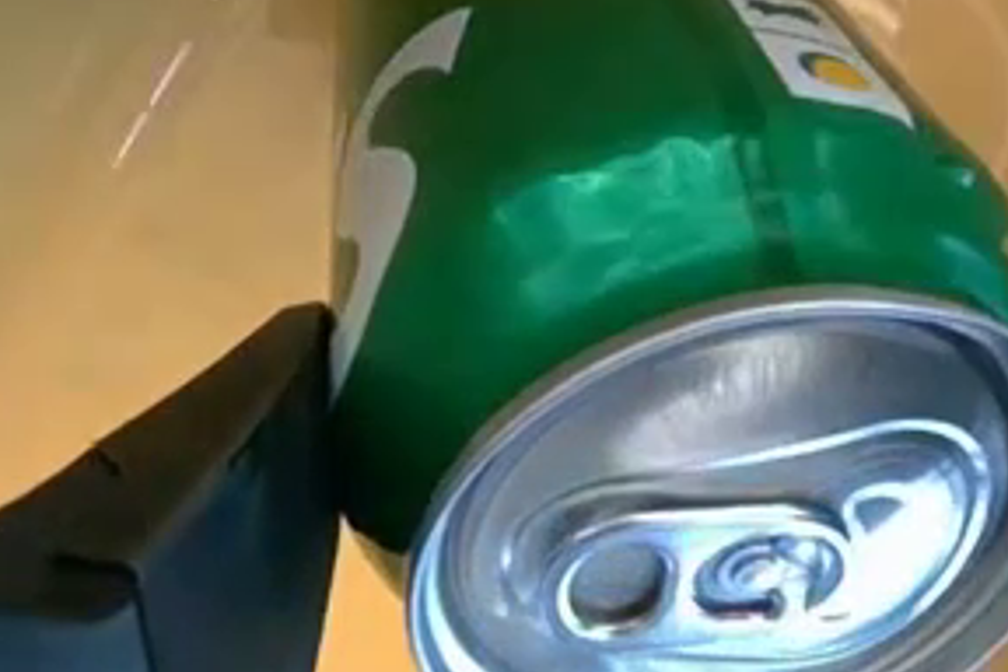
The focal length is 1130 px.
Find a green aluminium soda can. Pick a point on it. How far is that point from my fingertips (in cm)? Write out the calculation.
Where the fingertips would meet: at (704, 374), depth ≈ 10.9 cm
Green aluminium soda can: at (712, 449), depth ≈ 8.5 cm
Forward = object depth - fingertip depth = 8.5 - 10.9 = -2.4 cm
Right of the fingertips ≈ -0.2 cm
Down from the fingertips ≈ 0.2 cm
Total distance = √(forward² + right² + down²) = √((-2.4)² + (-0.2)² + 0.2²) = 2.4 cm
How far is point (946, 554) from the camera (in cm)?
9.3
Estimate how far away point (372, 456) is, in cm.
8.8
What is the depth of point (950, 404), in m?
0.087
